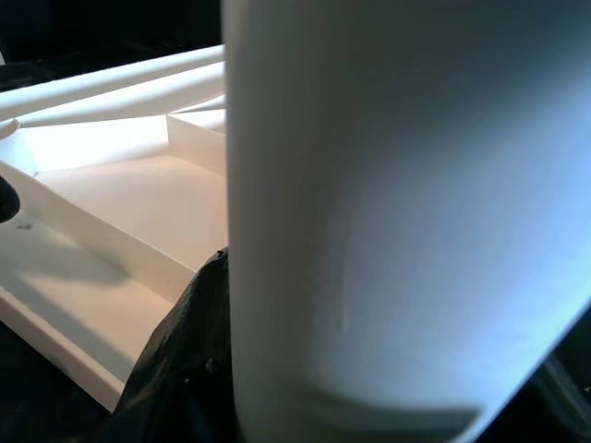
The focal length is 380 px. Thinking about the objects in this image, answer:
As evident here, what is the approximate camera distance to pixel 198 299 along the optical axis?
6.9cm

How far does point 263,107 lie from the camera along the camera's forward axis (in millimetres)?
51

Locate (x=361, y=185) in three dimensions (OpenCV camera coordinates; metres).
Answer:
(0.009, -0.004, 0.050)

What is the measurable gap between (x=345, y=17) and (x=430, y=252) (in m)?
0.033

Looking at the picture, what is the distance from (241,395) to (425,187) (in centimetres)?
4.3

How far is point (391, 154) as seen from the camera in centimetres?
4.8

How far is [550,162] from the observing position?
0.156 ft

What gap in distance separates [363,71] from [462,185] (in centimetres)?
2.0

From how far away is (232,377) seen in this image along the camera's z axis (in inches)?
2.40

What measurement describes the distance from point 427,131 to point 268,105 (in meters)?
0.021

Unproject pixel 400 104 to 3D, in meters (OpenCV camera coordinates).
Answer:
(0.013, -0.014, 0.045)

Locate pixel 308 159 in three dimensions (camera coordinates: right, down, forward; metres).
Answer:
(0.002, -0.008, 0.050)

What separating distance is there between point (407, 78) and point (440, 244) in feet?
0.075

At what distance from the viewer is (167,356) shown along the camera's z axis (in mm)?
61

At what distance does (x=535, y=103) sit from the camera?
44 mm

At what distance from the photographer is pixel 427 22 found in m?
0.041

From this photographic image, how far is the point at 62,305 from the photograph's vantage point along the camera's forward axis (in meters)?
0.171
